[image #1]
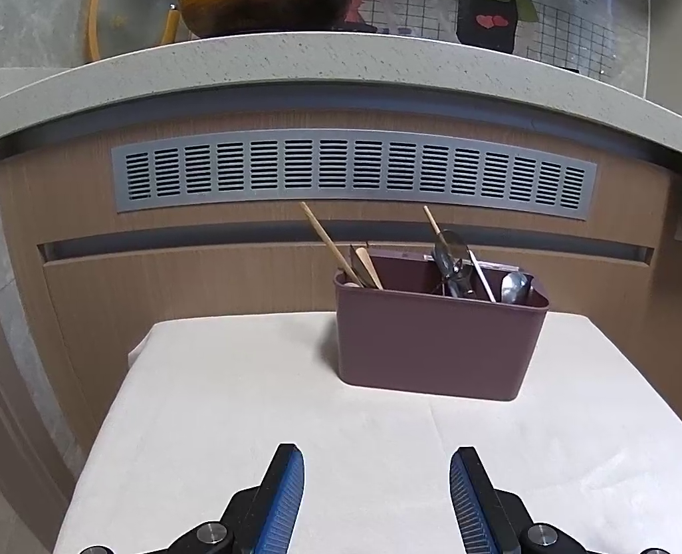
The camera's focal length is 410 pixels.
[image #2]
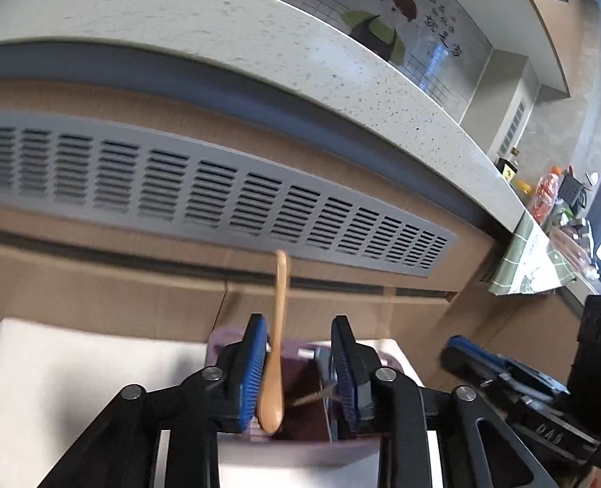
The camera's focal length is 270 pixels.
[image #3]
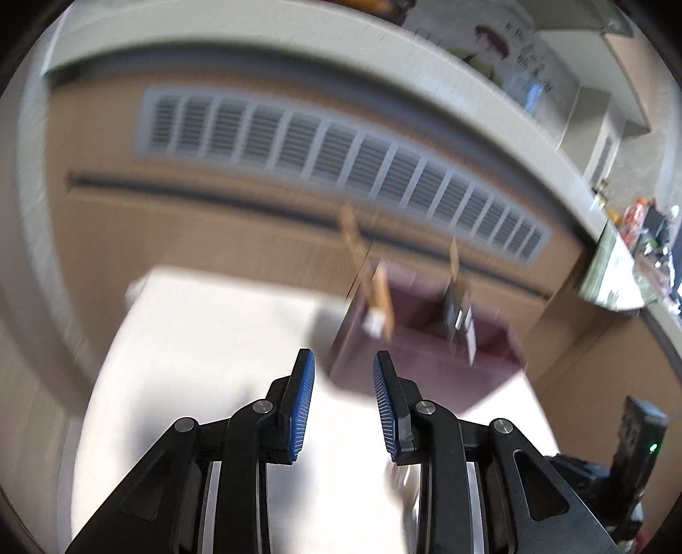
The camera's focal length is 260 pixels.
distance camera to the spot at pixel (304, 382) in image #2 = 21.7 cm.
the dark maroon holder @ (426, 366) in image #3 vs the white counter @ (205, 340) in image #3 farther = The white counter.
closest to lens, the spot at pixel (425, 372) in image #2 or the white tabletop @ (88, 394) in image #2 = The white tabletop @ (88, 394) in image #2.
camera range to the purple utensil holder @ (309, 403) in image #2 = 20.1 cm.
